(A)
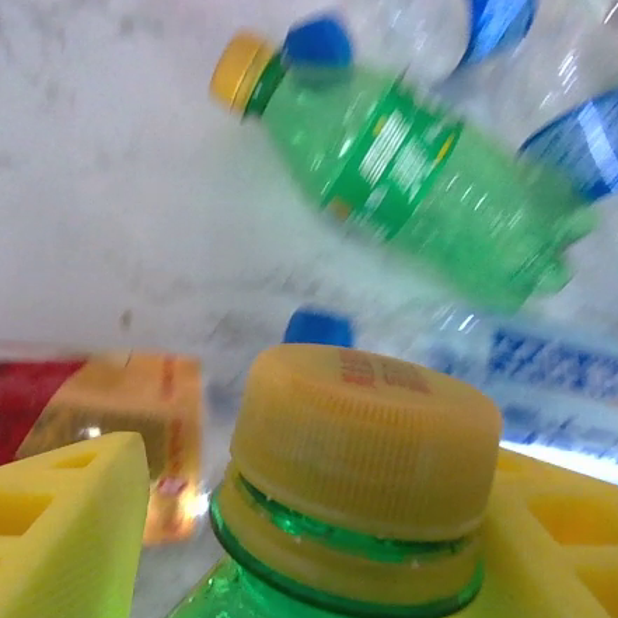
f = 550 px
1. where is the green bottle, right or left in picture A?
Right.
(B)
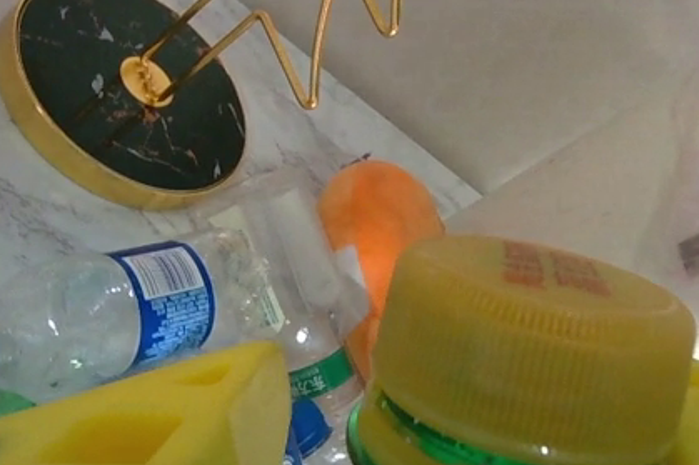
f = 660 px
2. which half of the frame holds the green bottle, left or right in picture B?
Right.
